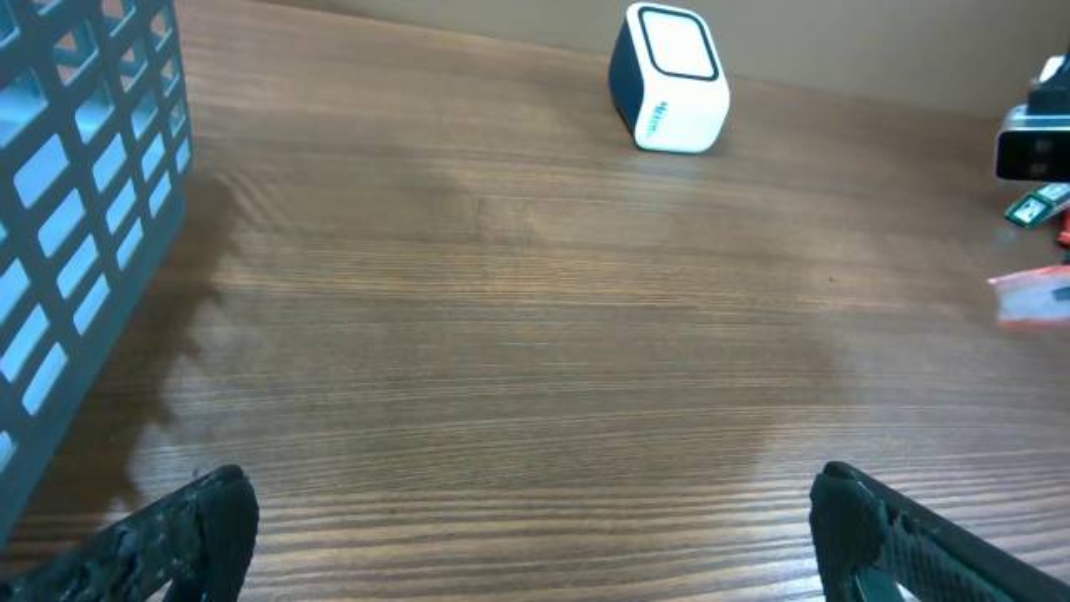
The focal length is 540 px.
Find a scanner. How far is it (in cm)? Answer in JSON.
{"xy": [671, 79], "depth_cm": 46.7}
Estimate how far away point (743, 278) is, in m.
0.412
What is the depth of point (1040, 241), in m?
0.569
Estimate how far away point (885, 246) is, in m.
0.489
